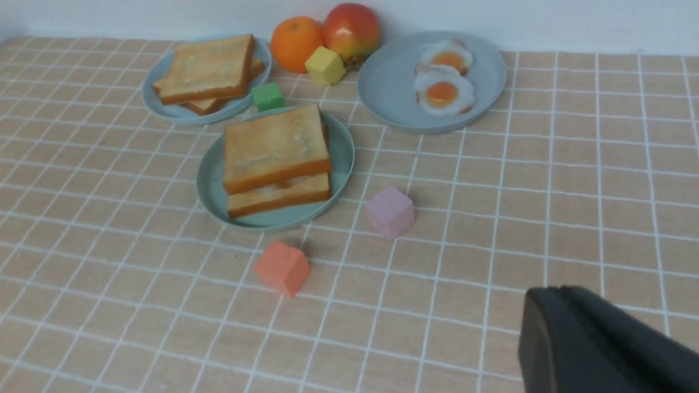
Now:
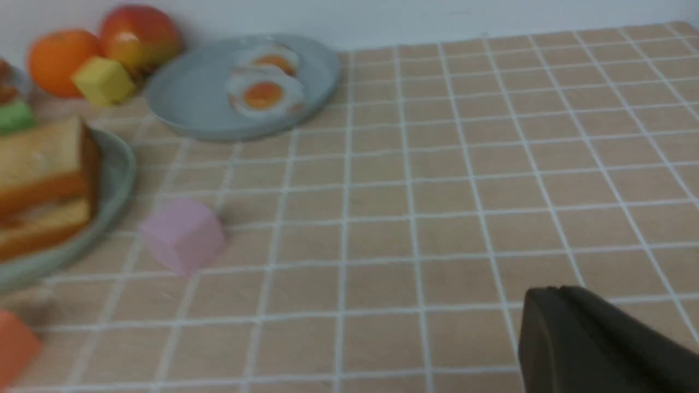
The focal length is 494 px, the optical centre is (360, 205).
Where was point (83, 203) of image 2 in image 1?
[326, 176]
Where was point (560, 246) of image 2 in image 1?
[655, 267]
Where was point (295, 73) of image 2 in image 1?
[468, 73]
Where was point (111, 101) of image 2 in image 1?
[330, 84]
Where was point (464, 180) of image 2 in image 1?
[593, 198]
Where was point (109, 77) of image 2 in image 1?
[330, 65]
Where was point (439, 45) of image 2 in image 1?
[596, 56]
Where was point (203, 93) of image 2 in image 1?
[396, 85]
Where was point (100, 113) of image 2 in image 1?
[322, 93]
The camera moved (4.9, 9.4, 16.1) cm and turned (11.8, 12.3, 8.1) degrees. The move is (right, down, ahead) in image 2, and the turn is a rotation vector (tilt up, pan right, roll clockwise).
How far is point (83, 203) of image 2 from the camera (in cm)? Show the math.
Match in image 1: (326, 176)
Lens distortion: small
Corrected for the turn = (326, 176) rotated by (-11.8, -12.3, -8.1) degrees = (219, 292)
Parallax in x = 219 - 83 = 136 px
Pixels from centre = 219 - 360 = -141 px
Depth = (focal length * move right - pixels from centre * move ahead) / parallax = (494 * 4.9 - (-141) * 16.1) / 136 = (2420.6 - (-2270.1)) / 136 = 4690.7 / 136 = 34.5 cm
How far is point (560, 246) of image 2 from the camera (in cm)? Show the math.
Match in image 1: (655, 267)
Lens distortion: small
Corrected for the turn = (655, 267) rotated by (-11.8, -12.3, -8.1) degrees = (546, 330)
Parallax in y = 330 - 246 = 84 px
Pixels from centre = 330 - 205 = 125 px
Depth = (focal length * move down - pixels from centre * move ahead) / parallax = (494 * 9.4 - 125 * 16.1) / 84 = (4643.6 - 2012.5) / 84 = 2631.1 / 84 = 31.3 cm
